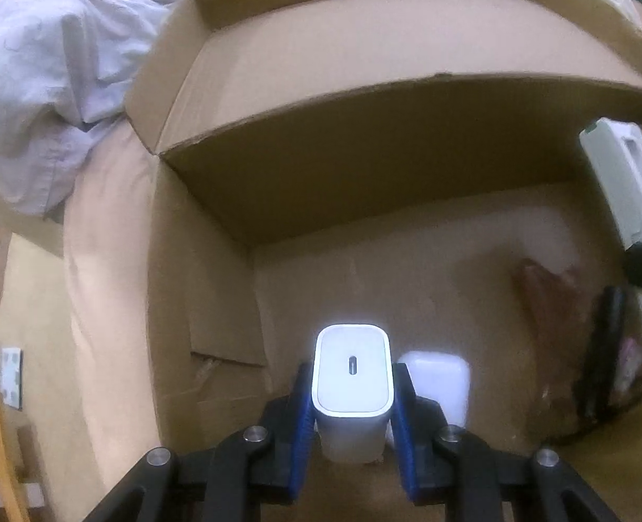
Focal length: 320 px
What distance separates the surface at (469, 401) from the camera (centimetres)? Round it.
16 cm
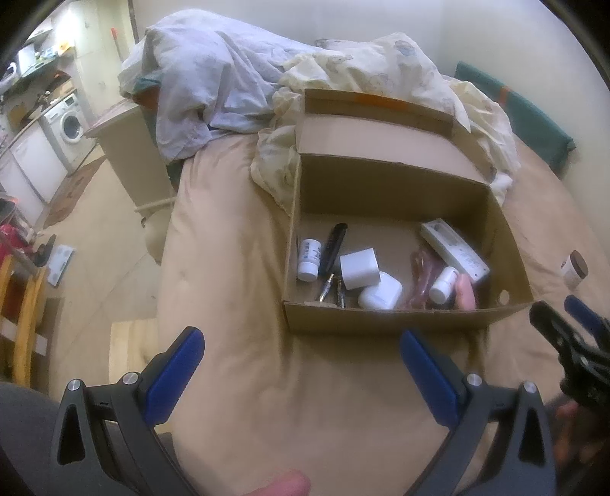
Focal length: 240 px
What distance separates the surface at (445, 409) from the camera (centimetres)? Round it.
6 cm
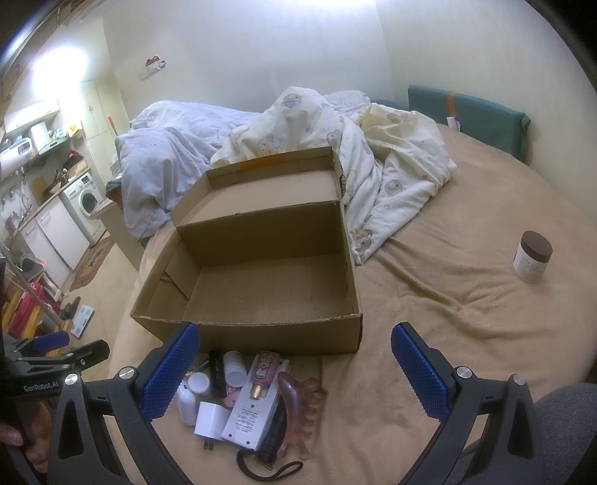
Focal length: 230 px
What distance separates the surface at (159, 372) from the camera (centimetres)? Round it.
7 cm
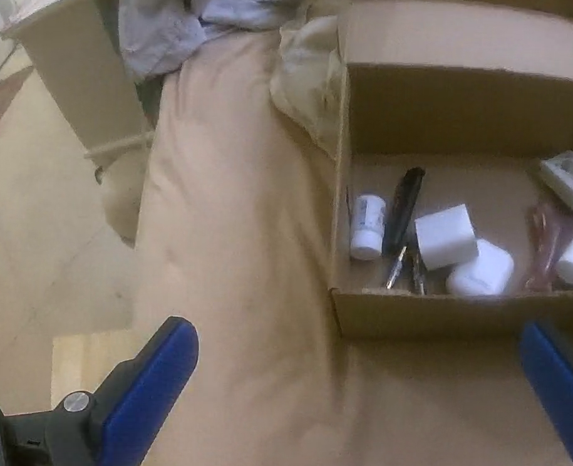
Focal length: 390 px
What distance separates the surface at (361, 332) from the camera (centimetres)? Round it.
26 cm
